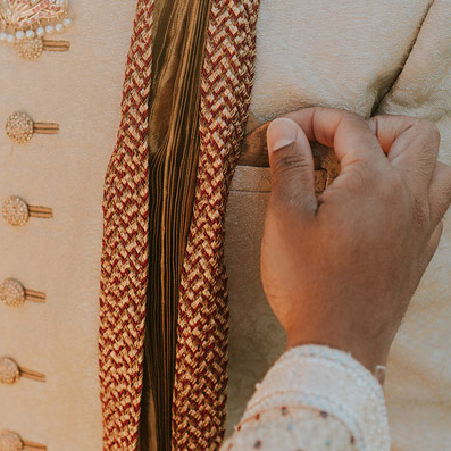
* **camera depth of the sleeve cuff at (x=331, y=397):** 28.0 in.
